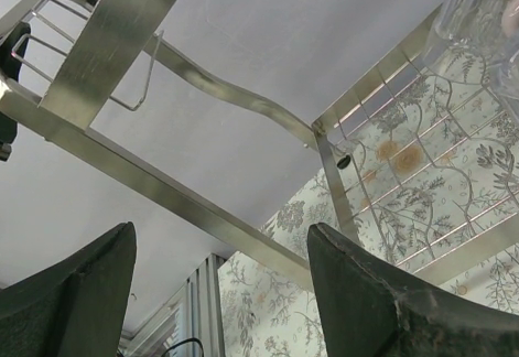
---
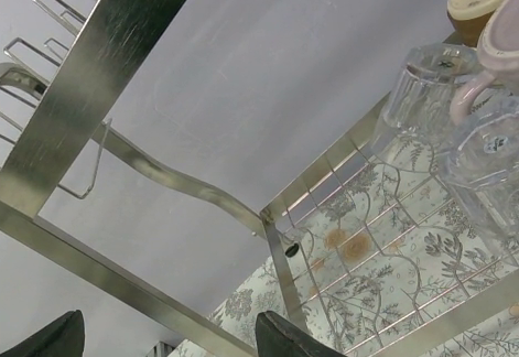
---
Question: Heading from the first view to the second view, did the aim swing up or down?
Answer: up

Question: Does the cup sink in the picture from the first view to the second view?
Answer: yes

